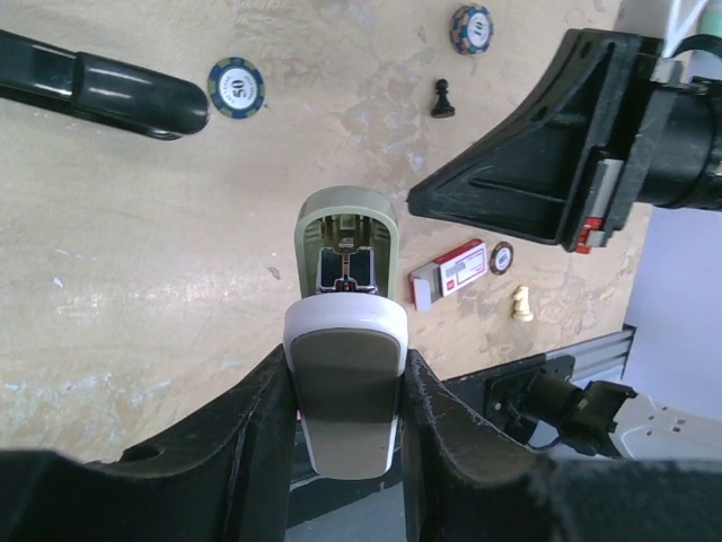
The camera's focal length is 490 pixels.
[request] How far is pixel (x=584, y=411) from the black stapler @ (x=47, y=77) in cm?
[reply] 59.8 centimetres.
[request] Where along the depth axis is the black stapler @ (x=47, y=77), counting from the camera in cm?
[reply] 23.0 centimetres.
[request] closest to cam between pixel (x=584, y=411) and pixel (x=467, y=183)?
[reply] Pixel (x=467, y=183).
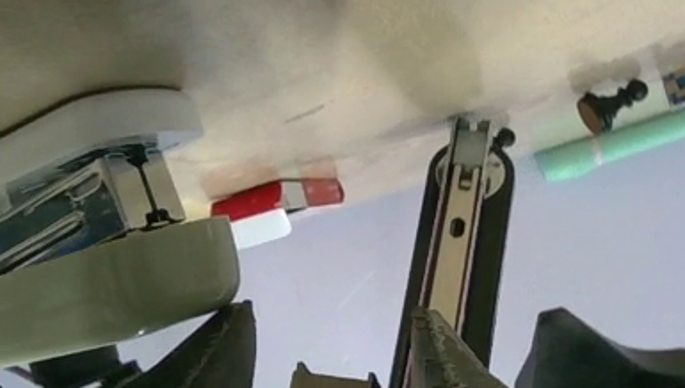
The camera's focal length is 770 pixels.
[request] How far is pixel (x=29, y=278) from pixel (x=125, y=307) in cm?
[reply] 2.3 centimetres.
[request] Where along the depth axis is pixel (x=125, y=307), counting from the camera in cm?
[reply] 12.8 centimetres.
[request] closest to cam between pixel (x=314, y=64) and pixel (x=392, y=13)?
[reply] Pixel (x=392, y=13).
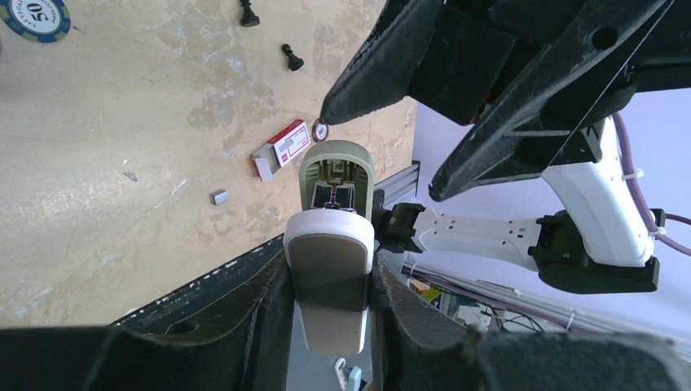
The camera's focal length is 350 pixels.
[request] How far is the stapler @ (x=330, y=269) from pixel (x=367, y=23) in cm?
[reply] 58.2 centimetres.
[request] Where along the depth axis is the stapler @ (x=330, y=269), counting from the camera in cm?
[reply] 11.6 centimetres.
[request] closest to cam between pixel (x=367, y=23) and pixel (x=451, y=165)?
[reply] Pixel (x=451, y=165).
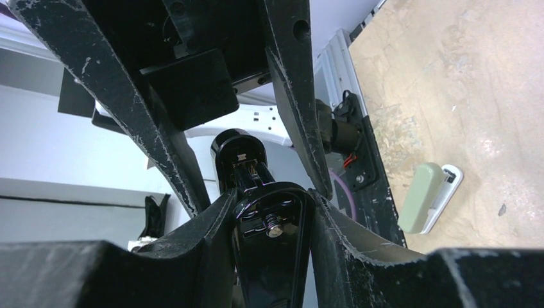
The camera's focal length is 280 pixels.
[request] How far is the glossy black stapler shell @ (x=272, y=256) from pixel (x=256, y=46) in cm?
[reply] 10.7 centimetres.
[request] Where along the depth axis is pixel (x=522, y=74), counting from the camera in cm?
[reply] 31.6 centimetres.
[request] closest to cam between pixel (x=15, y=231) and the glossy black stapler shell @ (x=272, y=256)?
[reply] The glossy black stapler shell @ (x=272, y=256).
